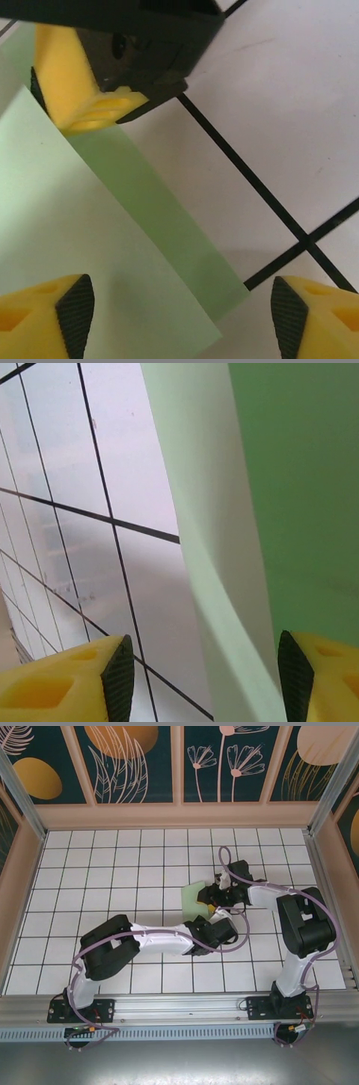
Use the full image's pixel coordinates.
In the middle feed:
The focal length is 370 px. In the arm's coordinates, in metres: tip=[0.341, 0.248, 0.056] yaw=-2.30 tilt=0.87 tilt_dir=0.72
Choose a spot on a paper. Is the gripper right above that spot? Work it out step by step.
Paper: pixel (321, 474)
Where the gripper would land: (309, 589)
Gap right in the image ≈ 0.001 m
Gap up in the image ≈ 0.038 m
Image right, in the arm's axes = (cos(yaw), sin(yaw)) = (cos(-2.30), sin(-2.30)) = (-0.666, -0.746)
Image up, in the arm's axes = (-sin(yaw), cos(yaw)) = (0.746, -0.666)
Move = gap right * image right + gap up * image up = 0.001 * (-0.666, -0.746) + 0.038 * (0.746, -0.666) = (0.028, -0.026) m
New position = tip + move = (0.341, 0.248) + (0.028, -0.026) = (0.369, 0.222) m
Length of the move = sqrt(0.028^2 + (-0.026)^2) = 0.038 m
Lined up (within 0.02 m)? 0.038 >= 0.02, so no
